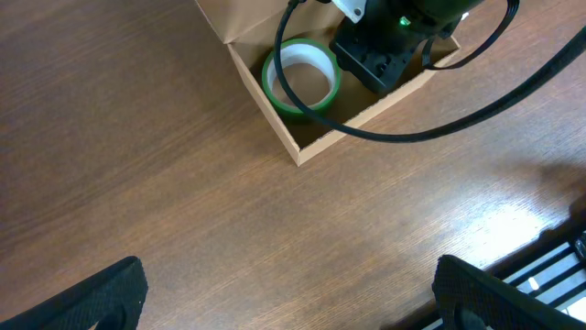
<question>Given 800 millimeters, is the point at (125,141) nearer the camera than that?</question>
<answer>Yes</answer>
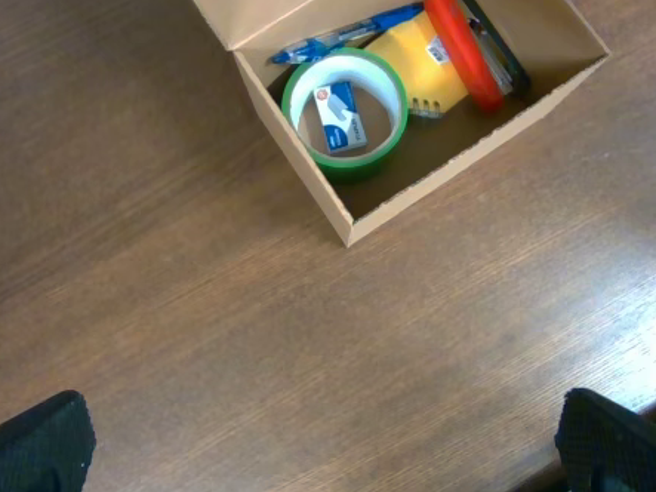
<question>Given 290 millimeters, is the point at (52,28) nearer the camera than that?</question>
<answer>No</answer>
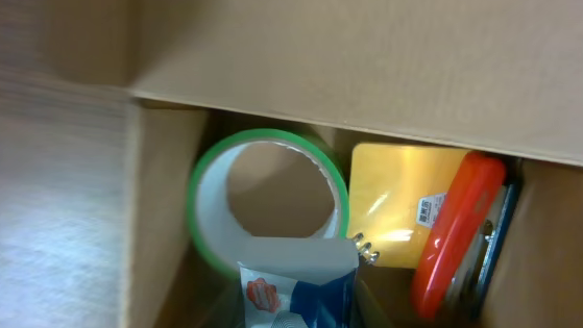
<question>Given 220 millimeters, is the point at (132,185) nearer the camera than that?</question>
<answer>Yes</answer>
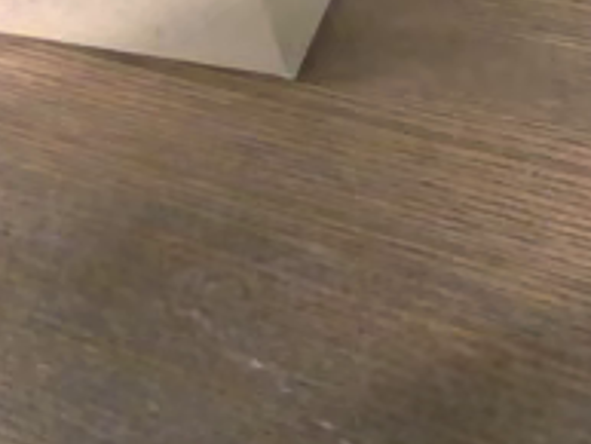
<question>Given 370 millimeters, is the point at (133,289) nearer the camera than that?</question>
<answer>Yes</answer>
